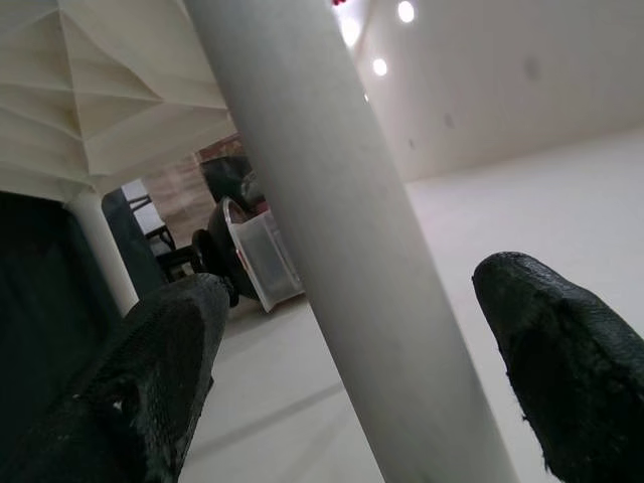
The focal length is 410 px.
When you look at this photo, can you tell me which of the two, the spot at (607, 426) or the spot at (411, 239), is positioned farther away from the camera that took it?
The spot at (411, 239)

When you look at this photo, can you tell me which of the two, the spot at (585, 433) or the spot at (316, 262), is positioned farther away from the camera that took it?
The spot at (316, 262)

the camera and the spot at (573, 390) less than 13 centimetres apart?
Yes

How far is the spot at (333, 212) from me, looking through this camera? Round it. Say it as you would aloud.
Eight centimetres

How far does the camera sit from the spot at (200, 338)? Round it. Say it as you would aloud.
Eight centimetres

